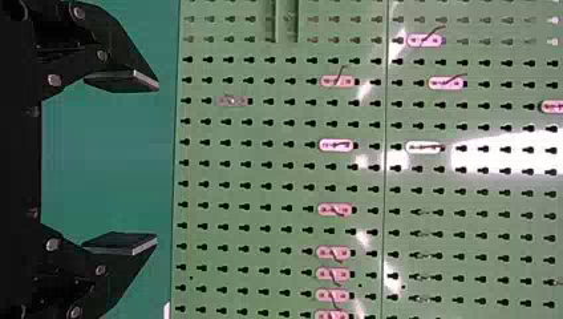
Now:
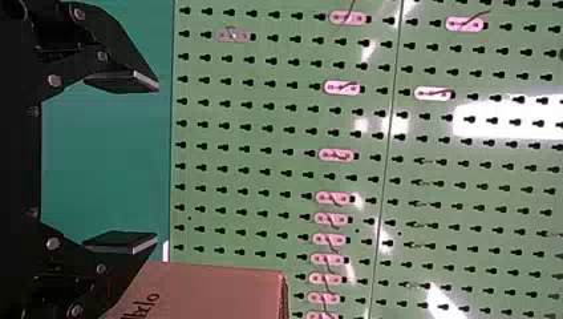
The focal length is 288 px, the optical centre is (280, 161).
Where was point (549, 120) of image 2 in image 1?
[537, 167]
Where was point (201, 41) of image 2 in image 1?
[202, 107]
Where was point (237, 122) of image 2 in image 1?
[236, 181]
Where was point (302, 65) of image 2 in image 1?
[297, 125]
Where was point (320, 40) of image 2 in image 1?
[313, 102]
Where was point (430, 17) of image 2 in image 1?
[414, 78]
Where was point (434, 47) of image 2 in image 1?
[420, 104]
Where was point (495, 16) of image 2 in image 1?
[473, 75]
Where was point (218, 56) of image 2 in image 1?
[218, 120]
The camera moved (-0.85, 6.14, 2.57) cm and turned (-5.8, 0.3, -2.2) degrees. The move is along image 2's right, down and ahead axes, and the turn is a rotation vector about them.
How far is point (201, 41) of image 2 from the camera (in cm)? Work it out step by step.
In image 1: (202, 107)
Lens distortion: small
Corrected for the turn = (202, 107) rotated by (5.8, -0.3, 2.2) degrees = (201, 73)
Parallax in y = 73 - 41 = 32 px
Pixels from centre = 73 - 161 = -88 px
Depth = (focal length * move down - pixels from centre * move ahead) / parallax = (288 * 6.14 - (-88) * 2.57) / 32 = (1768.32 - (-226.16)) / 32 = 1994.48 / 32 = 62.3 cm
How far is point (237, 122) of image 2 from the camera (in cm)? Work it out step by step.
In image 1: (236, 181)
Lens distortion: small
Corrected for the turn = (236, 181) rotated by (5.8, -0.3, 2.2) degrees = (234, 150)
Parallax in y = 150 - 122 = 28 px
Pixels from centre = 150 - 161 = -11 px
Depth = (focal length * move down - pixels from centre * move ahead) / parallax = (288 * 6.14 - (-11) * 2.57) / 28 = (1768.32 - (-28.27)) / 28 = 1796.59 / 28 = 64.2 cm
